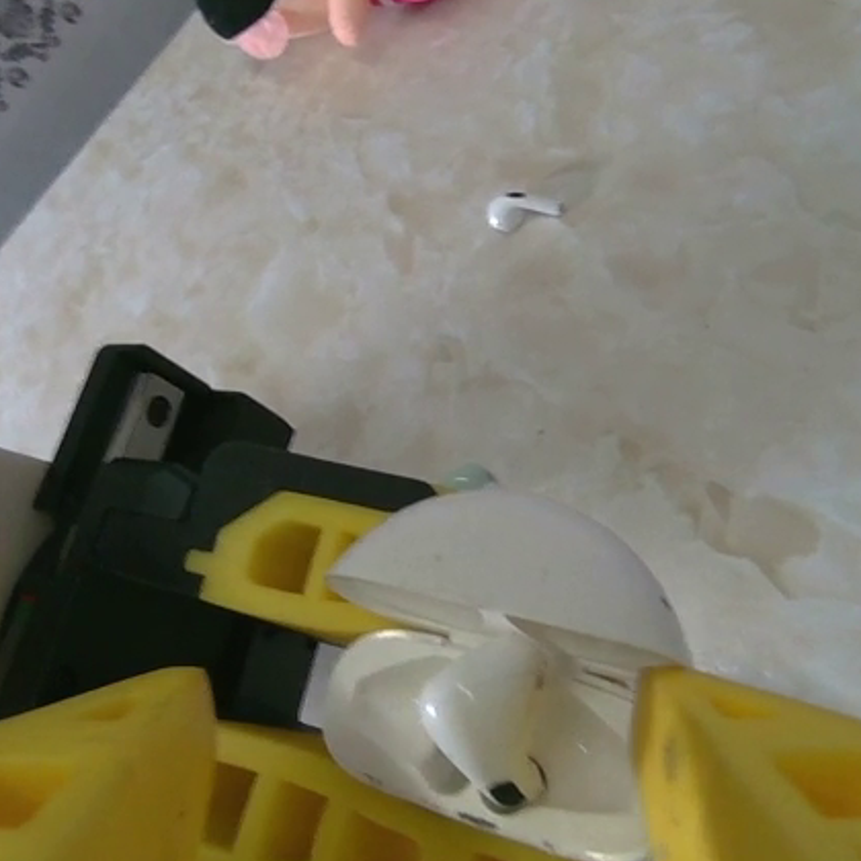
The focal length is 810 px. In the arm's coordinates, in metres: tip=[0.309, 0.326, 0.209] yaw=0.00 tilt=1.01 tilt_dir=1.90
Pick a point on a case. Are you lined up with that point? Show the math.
Case: pixel (583, 808)
Spot straight below the gripper: (454, 715)
Offset right in the image ≈ 0.014 m
Offset up in the image ≈ -0.011 m
Image right, in the arm's axes = (cos(yaw), sin(yaw)) = (cos(0.00), sin(0.00)) = (1.000, 0.000)
Image up, in the arm's axes = (-sin(yaw), cos(yaw)) = (0.000, 1.000)
Move = offset right · image right + offset up · image up = 0.014 · (1.000, 0.000) + (-0.011) · (0.000, 1.000) = (0.014, -0.011) m
Goal = tip + move = (0.309, 0.326) + (0.014, -0.011) = (0.323, 0.315) m
Distance to move = √(0.014² + (-0.011)²) = 0.018 m
Lined up (within 0.02 m)? 0.018 < 0.02, so yes
